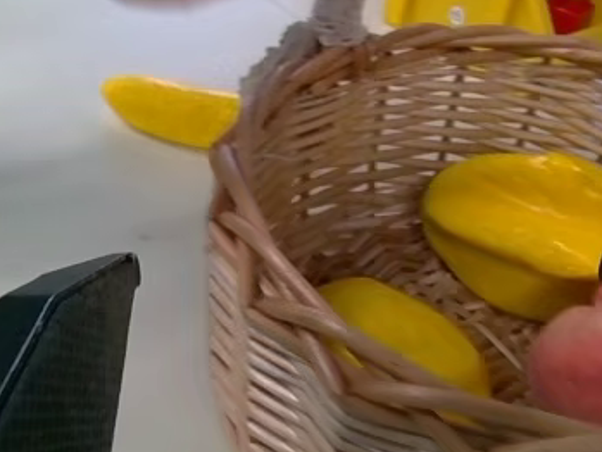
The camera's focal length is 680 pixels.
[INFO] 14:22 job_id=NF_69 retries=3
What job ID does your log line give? NF_69
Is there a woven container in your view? Yes, there is a woven basket in view.
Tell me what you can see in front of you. A wicker basket holding yellow fruit-like objects and a pinkish rounded one sits on a pale surface, with another yellow piece lying outside it.
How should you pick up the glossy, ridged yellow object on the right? Grip it gently but firmly, as its surface may be slippery.
depth of pixel (363, 402) about 14.8 cm
Give the depth of the point located at (171, 111) relative to the camera. about 36.4 cm
Pixel (380, 130) is how far from the camera? about 29.0 cm
